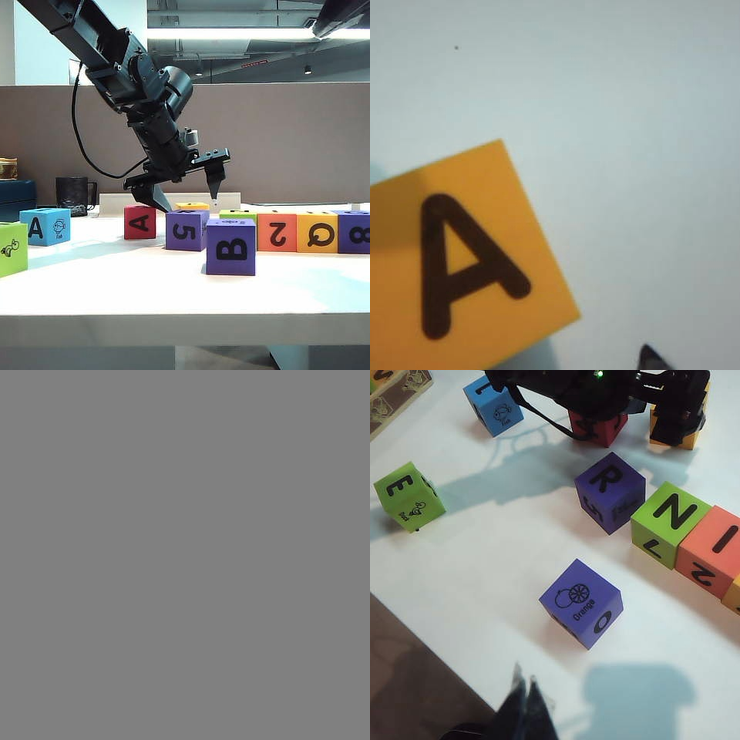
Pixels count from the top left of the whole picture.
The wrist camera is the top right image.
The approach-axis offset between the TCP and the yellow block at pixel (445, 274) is 9 mm.
